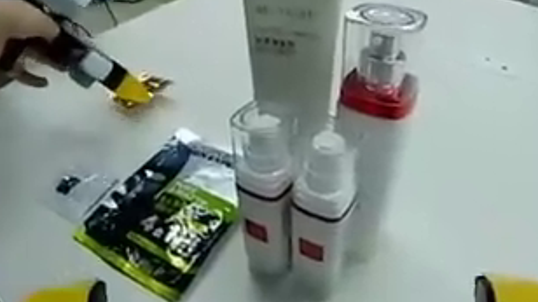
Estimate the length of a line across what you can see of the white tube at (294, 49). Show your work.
Real size ≈ 5.2 cm
Opposite edges: (248, 47), (337, 52)
Size in the image = √((337 − 248)² + (52 − 47)²) = 89 px
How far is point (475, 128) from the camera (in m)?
0.378
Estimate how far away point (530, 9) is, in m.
0.851
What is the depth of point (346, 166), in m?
0.171
